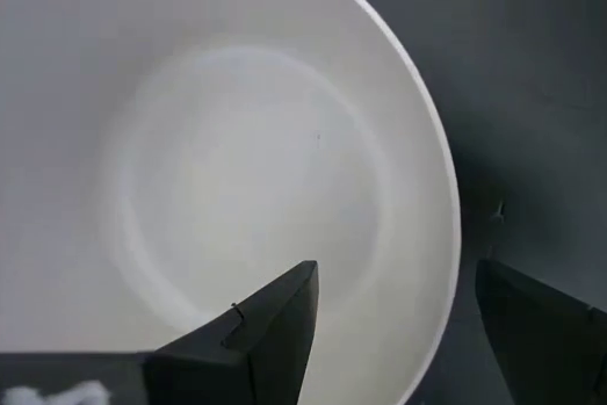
Is the white bowl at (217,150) on the left or right of the gripper as seen in the photo? Answer: Left
Quick one: in the hand's frame, is the white bowl up or down from the tool line, and how far? Answer: 2.5cm up
How far off is the white bowl from whoever took this picture? Answer: 15.4cm
